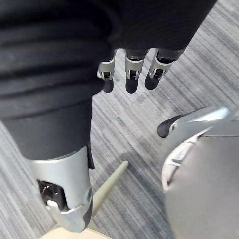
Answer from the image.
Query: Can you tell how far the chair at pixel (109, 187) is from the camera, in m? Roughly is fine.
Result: 0.41 m.
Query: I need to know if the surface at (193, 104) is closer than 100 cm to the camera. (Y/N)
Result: Y.
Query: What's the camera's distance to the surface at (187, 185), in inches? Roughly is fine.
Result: 4 in.
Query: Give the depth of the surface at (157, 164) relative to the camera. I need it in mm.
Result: 584 mm.
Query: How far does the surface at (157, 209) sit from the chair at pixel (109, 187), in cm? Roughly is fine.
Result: 29 cm.
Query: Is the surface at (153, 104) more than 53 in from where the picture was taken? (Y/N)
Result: N.
